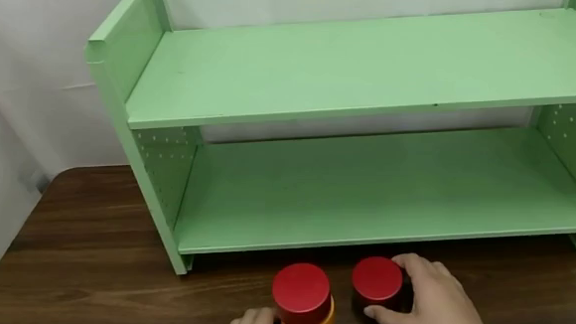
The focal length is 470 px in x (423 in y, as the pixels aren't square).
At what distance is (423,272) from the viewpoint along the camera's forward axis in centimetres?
48.9

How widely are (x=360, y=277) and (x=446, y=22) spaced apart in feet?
1.090

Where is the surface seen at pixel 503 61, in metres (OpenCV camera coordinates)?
(0.215, -0.109, 0.445)

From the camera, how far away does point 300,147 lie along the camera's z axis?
699mm

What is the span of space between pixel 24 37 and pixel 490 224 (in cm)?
62.2

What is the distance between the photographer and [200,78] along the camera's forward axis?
18.28 inches

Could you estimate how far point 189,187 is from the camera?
0.642 meters

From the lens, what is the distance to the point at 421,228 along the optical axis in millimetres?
552

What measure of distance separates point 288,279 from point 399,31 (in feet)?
1.026

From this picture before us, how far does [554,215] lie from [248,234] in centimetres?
35.5

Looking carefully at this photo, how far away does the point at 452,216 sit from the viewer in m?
0.559

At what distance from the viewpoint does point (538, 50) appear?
457mm

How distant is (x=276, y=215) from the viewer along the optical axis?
1.915ft

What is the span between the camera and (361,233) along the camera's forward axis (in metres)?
0.555

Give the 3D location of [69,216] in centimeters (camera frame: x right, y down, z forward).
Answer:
(-31.6, 8.3, 72.1)

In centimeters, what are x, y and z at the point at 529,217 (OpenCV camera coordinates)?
(27.9, 7.1, 54.9)
